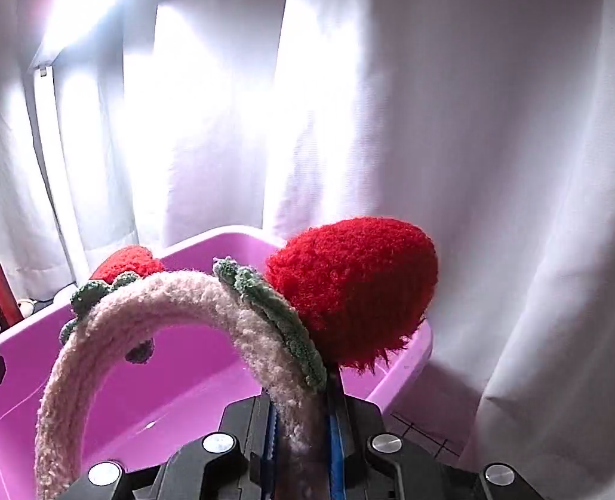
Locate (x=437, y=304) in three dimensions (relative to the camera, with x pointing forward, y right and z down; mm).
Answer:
(348, 130, 52)

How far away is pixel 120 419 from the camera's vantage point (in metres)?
0.339

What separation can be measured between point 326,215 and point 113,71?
0.442 meters

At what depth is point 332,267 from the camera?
10.7 cm

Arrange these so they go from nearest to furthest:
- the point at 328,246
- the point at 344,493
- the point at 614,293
the point at 344,493, the point at 328,246, the point at 614,293

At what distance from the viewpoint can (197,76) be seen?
327 millimetres

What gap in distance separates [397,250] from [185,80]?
31.1 centimetres

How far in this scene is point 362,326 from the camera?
10.3cm

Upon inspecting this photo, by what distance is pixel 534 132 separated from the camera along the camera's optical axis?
0.794 ft

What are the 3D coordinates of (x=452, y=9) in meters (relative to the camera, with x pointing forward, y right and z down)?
(0.215, 0.107, -0.182)

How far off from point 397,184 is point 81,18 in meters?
0.382

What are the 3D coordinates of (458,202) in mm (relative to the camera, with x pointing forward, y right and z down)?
(303, 133, -44)

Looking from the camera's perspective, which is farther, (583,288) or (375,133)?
(375,133)

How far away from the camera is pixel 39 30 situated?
274 millimetres

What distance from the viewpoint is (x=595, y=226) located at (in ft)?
0.522

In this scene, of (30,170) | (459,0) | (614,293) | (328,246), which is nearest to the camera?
(328,246)

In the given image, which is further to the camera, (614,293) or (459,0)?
(459,0)

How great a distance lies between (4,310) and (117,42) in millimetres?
448

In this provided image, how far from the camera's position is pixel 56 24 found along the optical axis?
0.875ft

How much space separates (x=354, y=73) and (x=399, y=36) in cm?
4.5

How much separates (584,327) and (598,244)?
5.9 centimetres

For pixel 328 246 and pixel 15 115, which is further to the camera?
pixel 15 115

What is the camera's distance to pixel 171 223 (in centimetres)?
39.9
